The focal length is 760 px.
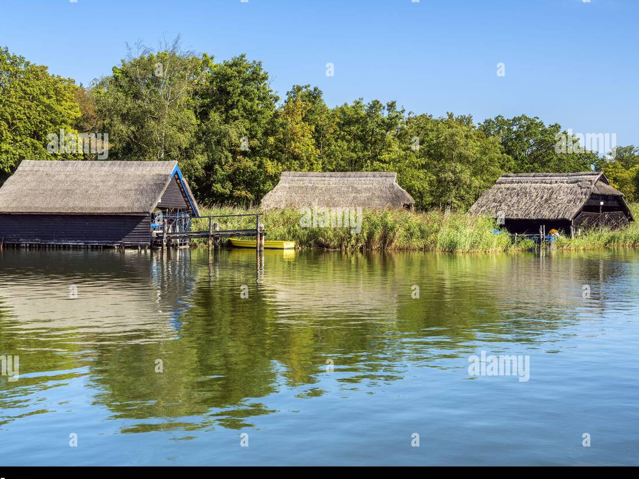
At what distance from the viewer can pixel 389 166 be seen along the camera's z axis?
6790cm

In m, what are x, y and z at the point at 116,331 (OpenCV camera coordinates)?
(-4.30, 1.95, 16.14)

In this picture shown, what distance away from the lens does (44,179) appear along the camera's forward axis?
48.5 m

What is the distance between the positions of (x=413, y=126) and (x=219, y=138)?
22553mm

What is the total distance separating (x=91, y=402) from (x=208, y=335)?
5520 mm

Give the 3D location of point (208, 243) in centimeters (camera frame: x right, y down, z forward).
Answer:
(-694, 25, 4773)

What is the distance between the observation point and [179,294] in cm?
2327

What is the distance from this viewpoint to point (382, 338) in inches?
612

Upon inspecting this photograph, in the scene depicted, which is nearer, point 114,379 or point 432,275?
point 114,379

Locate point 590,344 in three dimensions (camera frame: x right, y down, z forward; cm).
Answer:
(531, 205, 1477)

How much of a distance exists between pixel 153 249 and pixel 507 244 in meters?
22.2

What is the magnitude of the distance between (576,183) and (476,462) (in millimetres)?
51376

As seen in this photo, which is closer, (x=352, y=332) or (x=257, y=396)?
(x=257, y=396)

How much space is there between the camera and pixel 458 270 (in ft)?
106

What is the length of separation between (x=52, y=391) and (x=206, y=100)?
5565cm

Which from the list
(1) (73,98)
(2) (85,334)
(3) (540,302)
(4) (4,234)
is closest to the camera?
(2) (85,334)

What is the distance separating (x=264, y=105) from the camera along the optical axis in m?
66.0

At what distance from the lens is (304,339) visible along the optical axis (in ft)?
50.3

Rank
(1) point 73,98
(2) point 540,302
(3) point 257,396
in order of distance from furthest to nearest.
(1) point 73,98
(2) point 540,302
(3) point 257,396

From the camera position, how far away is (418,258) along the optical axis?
3986 centimetres

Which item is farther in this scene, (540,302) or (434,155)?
(434,155)

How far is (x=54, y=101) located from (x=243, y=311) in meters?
56.0

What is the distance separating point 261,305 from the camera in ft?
68.2
